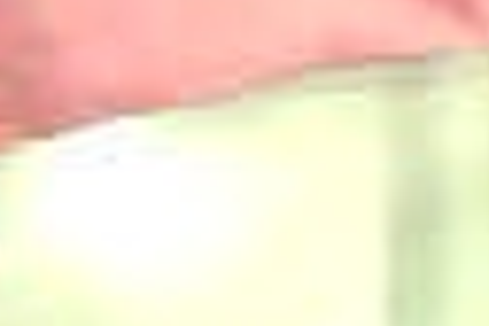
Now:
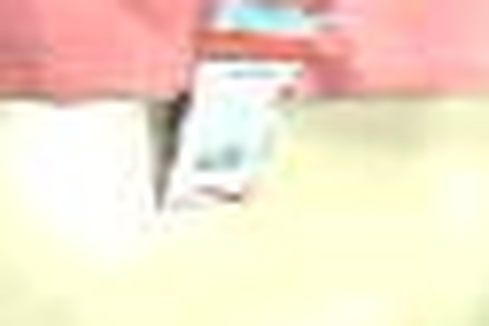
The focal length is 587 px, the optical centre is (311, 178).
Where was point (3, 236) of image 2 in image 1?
[26, 301]
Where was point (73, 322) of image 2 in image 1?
out of view
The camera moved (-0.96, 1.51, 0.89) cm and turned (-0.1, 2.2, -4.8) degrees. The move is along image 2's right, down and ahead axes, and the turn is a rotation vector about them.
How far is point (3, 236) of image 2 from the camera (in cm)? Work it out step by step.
In image 1: (26, 301)
Lens distortion: too large to triangulate
Depth ≈ 18.1 cm
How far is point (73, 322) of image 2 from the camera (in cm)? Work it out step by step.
In image 1: out of view, so can't triangulate
Depth ≈ 20.4 cm
